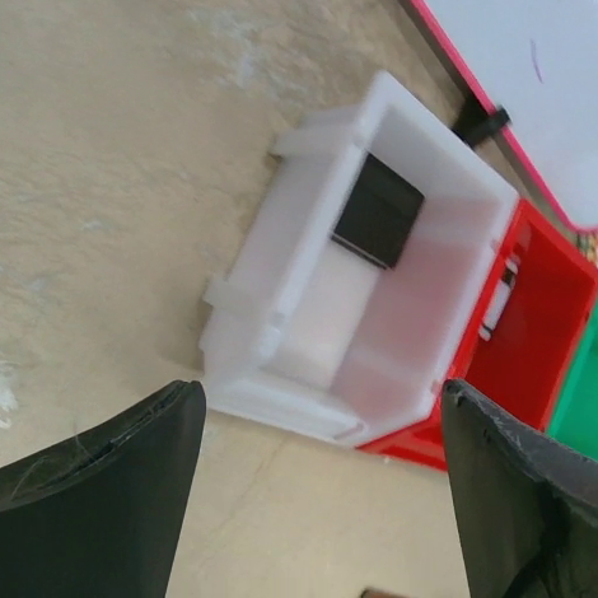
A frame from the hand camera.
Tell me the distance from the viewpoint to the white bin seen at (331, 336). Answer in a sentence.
It's about 35.7 cm away.

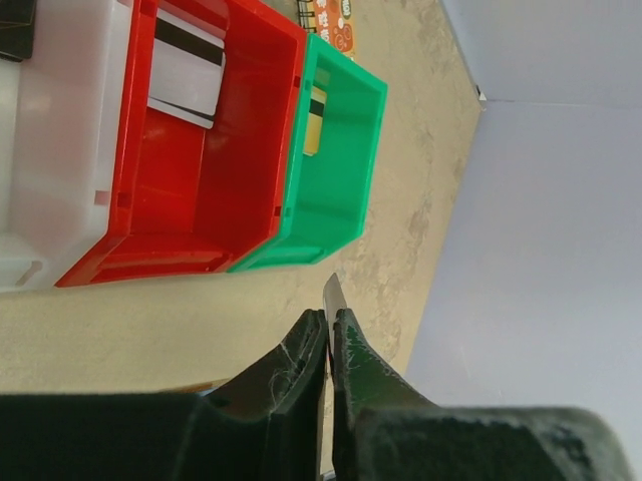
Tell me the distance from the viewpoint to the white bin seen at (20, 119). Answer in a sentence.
It's about 22.6 cm away.

